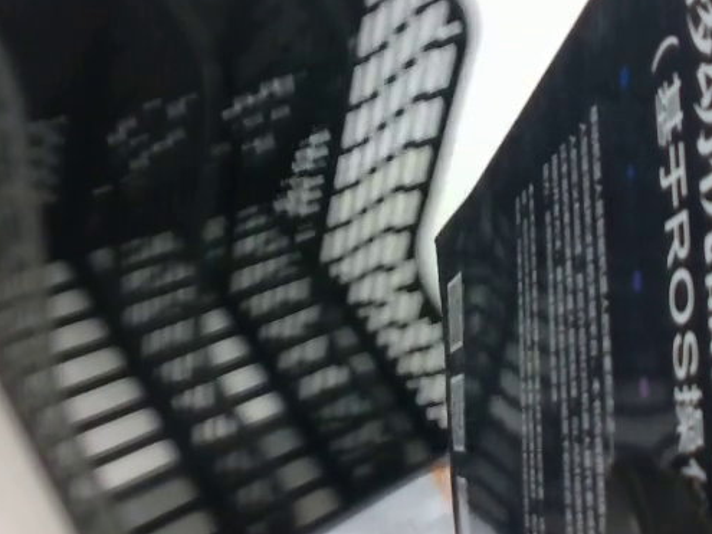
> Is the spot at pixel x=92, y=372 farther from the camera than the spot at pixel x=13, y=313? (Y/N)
Y
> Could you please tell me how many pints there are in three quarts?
There are six pints in three quarts.
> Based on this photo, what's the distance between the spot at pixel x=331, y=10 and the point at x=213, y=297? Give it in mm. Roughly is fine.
Around 230mm
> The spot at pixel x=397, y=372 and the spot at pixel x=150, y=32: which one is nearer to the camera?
The spot at pixel x=150, y=32
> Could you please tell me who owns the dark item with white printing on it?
Can't tell from the photo.
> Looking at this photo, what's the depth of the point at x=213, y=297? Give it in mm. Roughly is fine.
Around 623mm
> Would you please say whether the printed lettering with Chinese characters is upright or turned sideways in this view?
The lettering is turned sideways in this view.
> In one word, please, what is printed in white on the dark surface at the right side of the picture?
Text
